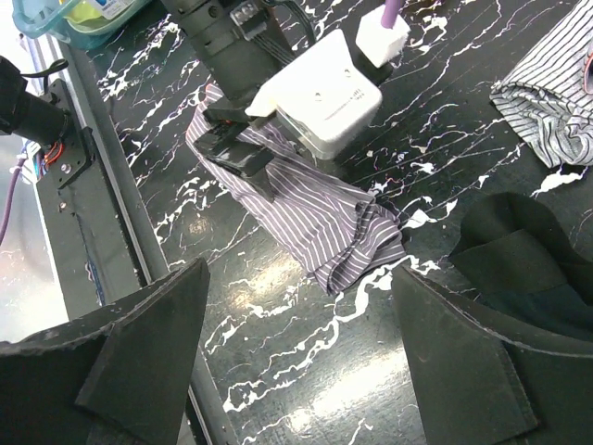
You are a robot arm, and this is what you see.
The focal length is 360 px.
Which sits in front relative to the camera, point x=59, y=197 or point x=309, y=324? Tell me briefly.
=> The nearer one is point x=309, y=324.
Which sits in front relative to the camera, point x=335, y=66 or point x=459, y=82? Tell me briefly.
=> The nearer one is point x=335, y=66.
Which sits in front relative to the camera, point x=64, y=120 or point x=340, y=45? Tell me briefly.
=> The nearer one is point x=340, y=45.
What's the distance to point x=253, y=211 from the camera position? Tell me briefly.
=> About 14.7 in.
